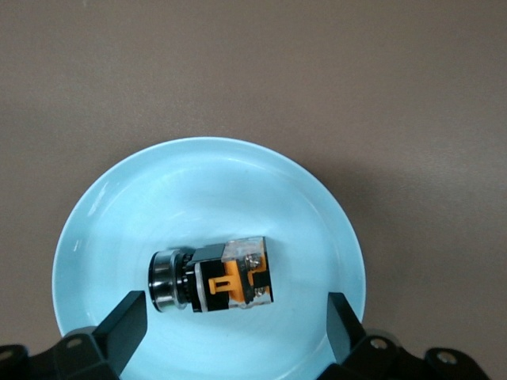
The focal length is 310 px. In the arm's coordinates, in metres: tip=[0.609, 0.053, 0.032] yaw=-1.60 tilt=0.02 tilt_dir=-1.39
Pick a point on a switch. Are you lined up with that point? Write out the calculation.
Switch: pixel (214, 281)
Where the gripper would land: (237, 305)
Error right in the picture ≈ -0.012 m
Error up in the picture ≈ 0.014 m
Picture right, in the arm's axes = (cos(yaw), sin(yaw)) = (cos(-1.60), sin(-1.60)) = (-0.029, -1.000)
Picture up, in the arm's axes = (-sin(yaw), cos(yaw)) = (1.000, -0.029)
Move = error right * picture right + error up * picture up = -0.012 * (-0.029, -1.000) + 0.014 * (1.000, -0.029) = (0.014, 0.012) m
Goal = tip + move = (0.609, 0.053) + (0.014, 0.012) = (0.623, 0.065) m
Length of the move = sqrt(0.014^2 + 0.012^2) = 0.018 m
Lined up (within 0.02 m)? 0.018 < 0.02, so yes
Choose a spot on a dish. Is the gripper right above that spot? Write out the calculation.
Dish: pixel (206, 186)
Where the gripper would land: (237, 305)
Error right in the picture ≈ -0.019 m
Error up in the picture ≈ 0.064 m
Picture right, in the arm's axes = (cos(yaw), sin(yaw)) = (cos(-1.60), sin(-1.60)) = (-0.029, -1.000)
Picture up, in the arm's axes = (-sin(yaw), cos(yaw)) = (1.000, -0.029)
Move = error right * picture right + error up * picture up = -0.019 * (-0.029, -1.000) + 0.064 * (1.000, -0.029) = (0.065, 0.017) m
Goal = tip + move = (0.609, 0.053) + (0.065, 0.017) = (0.674, 0.070) m
Length of the move = sqrt(0.065^2 + 0.017^2) = 0.067 m
Lined up (within 0.02 m)? 0.067 >= 0.02, so no
